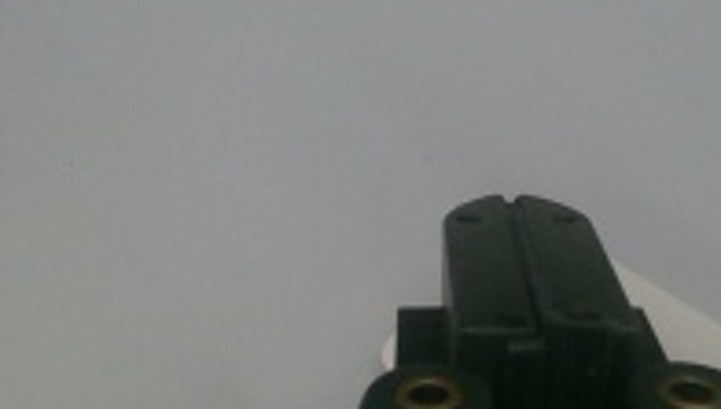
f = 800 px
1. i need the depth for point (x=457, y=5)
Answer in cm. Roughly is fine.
approximately 26 centimetres
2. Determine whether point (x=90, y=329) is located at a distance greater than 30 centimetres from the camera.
nope
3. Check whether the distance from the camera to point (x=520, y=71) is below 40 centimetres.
yep
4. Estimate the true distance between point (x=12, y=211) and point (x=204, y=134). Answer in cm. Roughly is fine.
approximately 6 centimetres
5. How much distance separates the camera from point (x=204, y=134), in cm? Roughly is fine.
approximately 24 centimetres
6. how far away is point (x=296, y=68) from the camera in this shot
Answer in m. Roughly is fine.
approximately 0.25 metres
